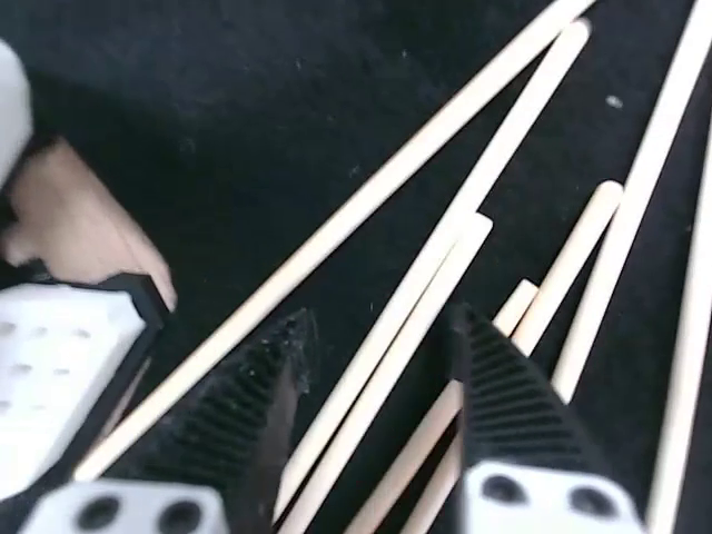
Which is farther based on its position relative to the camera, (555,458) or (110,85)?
(110,85)

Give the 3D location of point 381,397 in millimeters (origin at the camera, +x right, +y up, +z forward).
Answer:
(8, -35, 130)

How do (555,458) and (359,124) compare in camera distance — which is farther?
(359,124)

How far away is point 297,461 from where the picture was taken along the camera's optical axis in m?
0.133

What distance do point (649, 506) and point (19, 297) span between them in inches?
6.43

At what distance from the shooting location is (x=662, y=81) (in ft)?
0.369

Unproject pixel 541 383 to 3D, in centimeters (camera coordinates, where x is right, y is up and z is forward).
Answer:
(3.8, -2.4, 10.0)

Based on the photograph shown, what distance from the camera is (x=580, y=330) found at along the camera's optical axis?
4.88 inches

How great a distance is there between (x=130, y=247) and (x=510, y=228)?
0.093m

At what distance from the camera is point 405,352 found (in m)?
0.127

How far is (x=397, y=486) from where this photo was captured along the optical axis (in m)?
0.134

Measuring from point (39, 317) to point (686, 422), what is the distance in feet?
0.515

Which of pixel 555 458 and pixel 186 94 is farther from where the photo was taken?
pixel 186 94

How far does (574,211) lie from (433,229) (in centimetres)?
3.3

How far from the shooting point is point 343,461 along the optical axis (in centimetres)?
13.3

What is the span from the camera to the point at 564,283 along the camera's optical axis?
0.401ft

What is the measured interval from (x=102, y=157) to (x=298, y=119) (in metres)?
0.048

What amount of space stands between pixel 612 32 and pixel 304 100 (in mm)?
69

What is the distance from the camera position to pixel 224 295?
126mm

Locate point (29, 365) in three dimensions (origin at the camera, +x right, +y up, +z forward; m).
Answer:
(-0.071, -0.023, 0.112)

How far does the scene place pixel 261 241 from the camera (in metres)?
0.123
